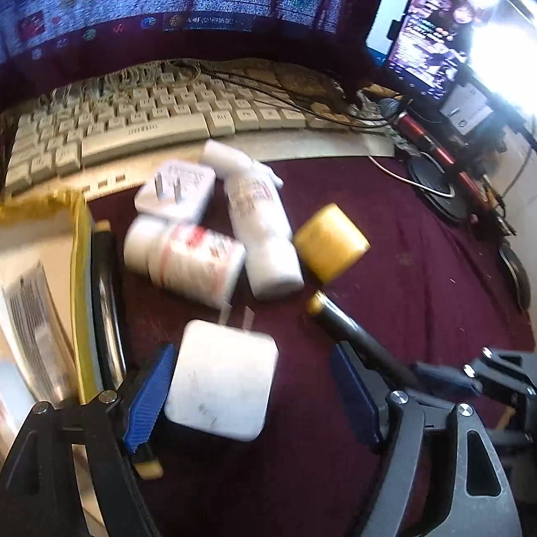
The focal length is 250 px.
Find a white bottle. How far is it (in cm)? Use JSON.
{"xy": [189, 260], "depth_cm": 11.5}
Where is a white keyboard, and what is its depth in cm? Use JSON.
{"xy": [77, 133], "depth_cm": 14.4}
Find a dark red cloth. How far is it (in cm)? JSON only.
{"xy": [428, 289], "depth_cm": 18.1}
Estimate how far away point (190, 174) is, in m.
0.149
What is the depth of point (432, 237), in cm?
21.1
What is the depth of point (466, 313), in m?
0.183
